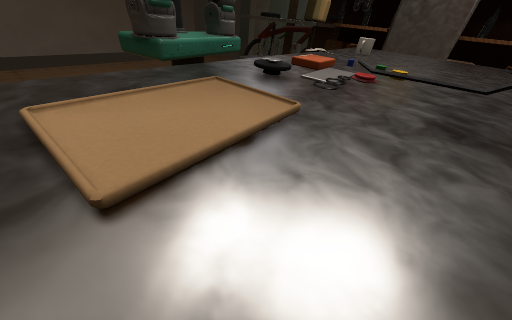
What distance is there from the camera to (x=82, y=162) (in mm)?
183

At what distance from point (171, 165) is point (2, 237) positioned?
11.0cm

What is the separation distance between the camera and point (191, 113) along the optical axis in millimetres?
292

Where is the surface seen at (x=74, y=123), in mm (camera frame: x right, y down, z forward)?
(-213, -43, 238)

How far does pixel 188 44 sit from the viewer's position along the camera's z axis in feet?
2.844

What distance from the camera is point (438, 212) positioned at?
0.184 metres

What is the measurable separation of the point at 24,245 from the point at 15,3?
5725 mm

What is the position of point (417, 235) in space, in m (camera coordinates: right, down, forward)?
(0.128, 0.060, 0.161)

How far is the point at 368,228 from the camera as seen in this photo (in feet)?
0.531

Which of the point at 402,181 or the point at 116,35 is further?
the point at 116,35

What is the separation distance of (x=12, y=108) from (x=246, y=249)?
36.9cm

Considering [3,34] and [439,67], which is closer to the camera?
[439,67]

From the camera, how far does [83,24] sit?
4.126 meters

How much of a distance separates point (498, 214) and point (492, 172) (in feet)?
0.318

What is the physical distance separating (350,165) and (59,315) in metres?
0.256

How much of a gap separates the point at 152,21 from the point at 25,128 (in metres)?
0.702

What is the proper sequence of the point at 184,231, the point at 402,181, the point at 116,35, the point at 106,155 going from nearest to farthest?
the point at 184,231 < the point at 106,155 < the point at 402,181 < the point at 116,35

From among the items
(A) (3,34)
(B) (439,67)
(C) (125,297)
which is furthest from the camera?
(A) (3,34)

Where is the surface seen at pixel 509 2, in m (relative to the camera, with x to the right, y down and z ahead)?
(2.772, -1.722, 2.219)

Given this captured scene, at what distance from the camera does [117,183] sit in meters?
0.166

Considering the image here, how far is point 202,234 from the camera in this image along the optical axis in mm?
144

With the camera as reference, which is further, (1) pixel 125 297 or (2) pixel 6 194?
(2) pixel 6 194

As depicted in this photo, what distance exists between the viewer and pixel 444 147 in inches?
11.66
